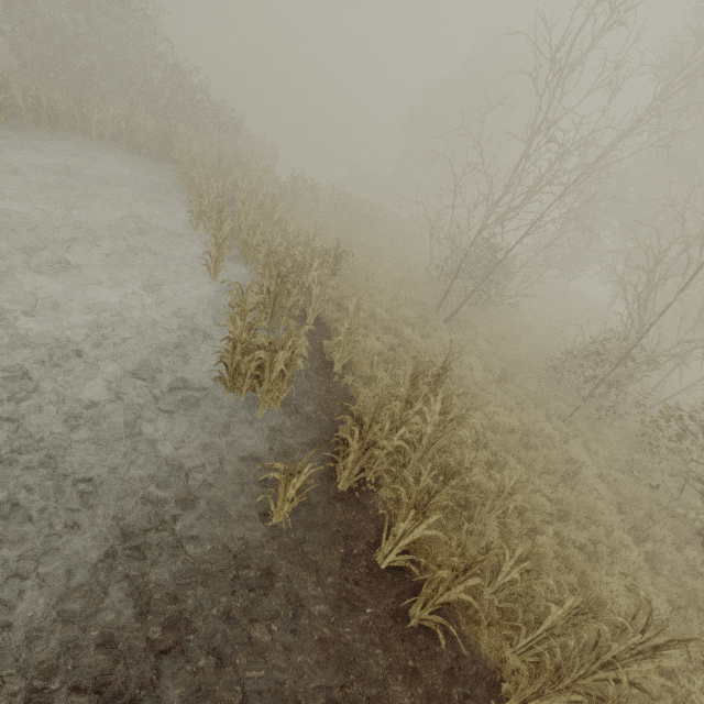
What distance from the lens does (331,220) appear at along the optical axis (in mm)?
18609

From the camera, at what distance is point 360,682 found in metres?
3.81

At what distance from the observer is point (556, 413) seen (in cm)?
947

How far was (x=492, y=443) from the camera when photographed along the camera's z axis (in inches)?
306

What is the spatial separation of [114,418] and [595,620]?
6862 mm

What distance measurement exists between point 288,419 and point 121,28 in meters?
27.7

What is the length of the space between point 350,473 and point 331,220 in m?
15.8

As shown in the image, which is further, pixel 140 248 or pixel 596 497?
pixel 140 248

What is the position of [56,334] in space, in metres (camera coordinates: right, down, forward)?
(-5.49, -0.32, 6.54)

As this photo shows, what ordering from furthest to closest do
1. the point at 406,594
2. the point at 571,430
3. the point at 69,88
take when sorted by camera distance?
the point at 69,88 > the point at 571,430 > the point at 406,594

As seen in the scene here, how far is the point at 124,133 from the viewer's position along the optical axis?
18.5 meters

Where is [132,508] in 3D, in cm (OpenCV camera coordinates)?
(-280, 200, 450)

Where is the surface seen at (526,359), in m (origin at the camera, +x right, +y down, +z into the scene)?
(6.29, 0.26, 12.70)

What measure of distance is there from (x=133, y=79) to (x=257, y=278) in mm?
25136

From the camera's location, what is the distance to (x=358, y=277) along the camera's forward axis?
13.3 metres

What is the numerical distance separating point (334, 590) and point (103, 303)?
744 cm

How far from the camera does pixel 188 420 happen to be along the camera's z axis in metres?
5.92

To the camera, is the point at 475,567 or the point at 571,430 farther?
the point at 571,430

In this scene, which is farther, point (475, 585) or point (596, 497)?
point (596, 497)

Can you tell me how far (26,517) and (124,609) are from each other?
163cm

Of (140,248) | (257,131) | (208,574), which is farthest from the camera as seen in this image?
(257,131)

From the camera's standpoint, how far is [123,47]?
2386cm

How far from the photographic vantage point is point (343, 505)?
5.53 meters
